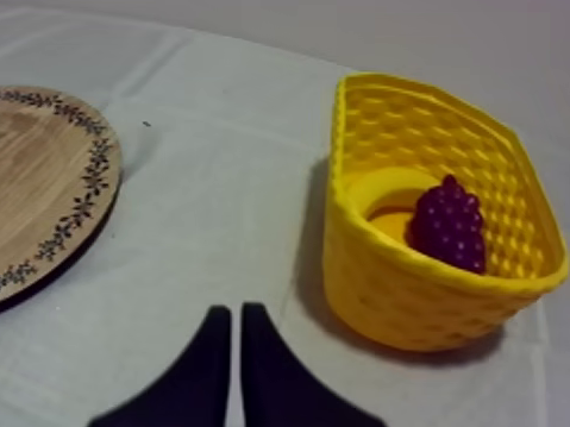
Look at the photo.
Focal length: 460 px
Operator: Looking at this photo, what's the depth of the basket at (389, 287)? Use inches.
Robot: 10.4
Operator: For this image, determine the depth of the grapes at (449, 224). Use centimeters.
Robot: 35.8
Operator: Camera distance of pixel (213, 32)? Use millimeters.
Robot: 621
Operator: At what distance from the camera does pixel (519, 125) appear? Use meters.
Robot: 0.623
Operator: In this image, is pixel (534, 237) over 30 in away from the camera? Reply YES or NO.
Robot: NO
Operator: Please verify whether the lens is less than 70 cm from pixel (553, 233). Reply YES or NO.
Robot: YES
